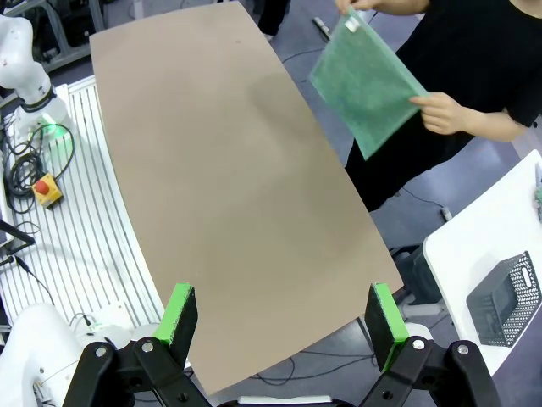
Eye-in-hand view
[INFO] nearest to cam (point x=366, y=371|point x=501, y=293): point x=501, y=293
[INFO] point x=253, y=125 camera depth: 85.4 cm
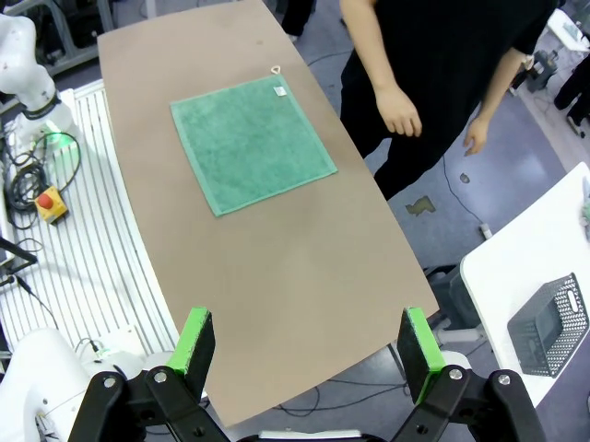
[INFO] nearest to cam (point x=275, y=29|point x=97, y=261): point x=97, y=261
[INFO] point x=105, y=69 camera depth: 80.5 cm
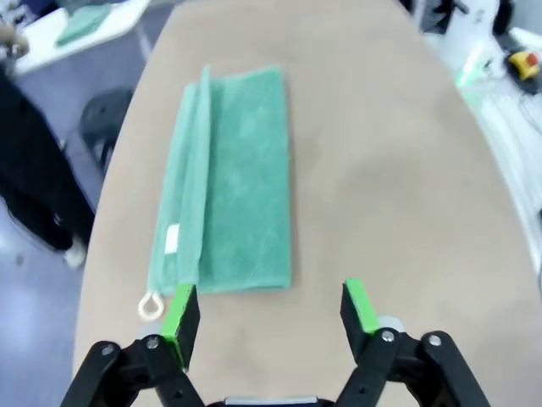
[INFO] nearest to cam (point x=61, y=96|point x=496, y=352): point x=496, y=352
[INFO] point x=265, y=171 camera depth: 39.7 cm
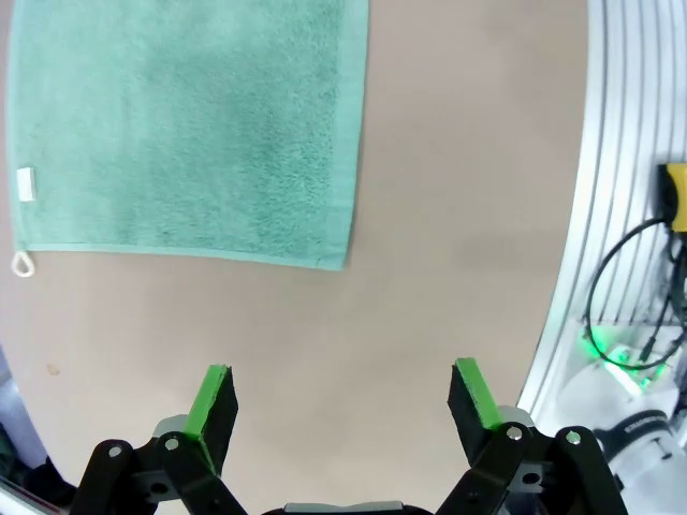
[INFO] nearest to cam (point x=49, y=441|point x=171, y=287): point x=171, y=287
[INFO] point x=604, y=159 camera depth: 36.8 cm
